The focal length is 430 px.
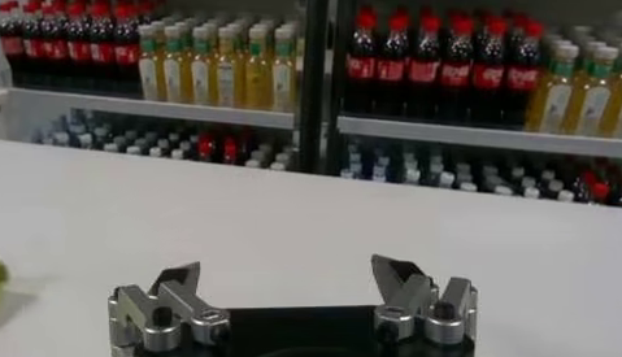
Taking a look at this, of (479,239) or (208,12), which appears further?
(208,12)

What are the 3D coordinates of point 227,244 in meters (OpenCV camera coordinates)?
(-0.083, 0.065, 0.422)

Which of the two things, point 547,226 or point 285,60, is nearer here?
point 547,226

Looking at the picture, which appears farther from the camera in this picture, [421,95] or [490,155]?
[490,155]

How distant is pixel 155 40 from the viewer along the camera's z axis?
3.572 ft

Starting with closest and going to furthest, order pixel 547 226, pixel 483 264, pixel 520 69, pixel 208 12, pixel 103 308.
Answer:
pixel 103 308 < pixel 483 264 < pixel 547 226 < pixel 520 69 < pixel 208 12

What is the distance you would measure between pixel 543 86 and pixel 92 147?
46.74 inches

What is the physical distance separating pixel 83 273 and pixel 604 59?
1.052 metres

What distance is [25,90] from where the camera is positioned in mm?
1132

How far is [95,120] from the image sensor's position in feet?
4.379

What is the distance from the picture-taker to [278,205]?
19.54 inches

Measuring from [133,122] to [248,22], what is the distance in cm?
51.9

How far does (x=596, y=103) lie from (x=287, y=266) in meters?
0.891

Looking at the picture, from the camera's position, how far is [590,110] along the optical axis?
3.221 feet

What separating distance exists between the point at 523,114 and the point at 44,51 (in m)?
1.233

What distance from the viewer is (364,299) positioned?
0.365m

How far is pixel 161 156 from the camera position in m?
1.211

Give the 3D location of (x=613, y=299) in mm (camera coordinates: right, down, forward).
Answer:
(258, 103, 388)

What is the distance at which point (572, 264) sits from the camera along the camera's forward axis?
43.1cm

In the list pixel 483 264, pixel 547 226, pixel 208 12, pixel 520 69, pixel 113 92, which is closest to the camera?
pixel 483 264

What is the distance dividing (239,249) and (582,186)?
99.1 cm

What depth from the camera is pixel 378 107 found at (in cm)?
105.5

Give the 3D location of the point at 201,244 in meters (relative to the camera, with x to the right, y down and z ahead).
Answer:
(-0.108, 0.065, 0.419)
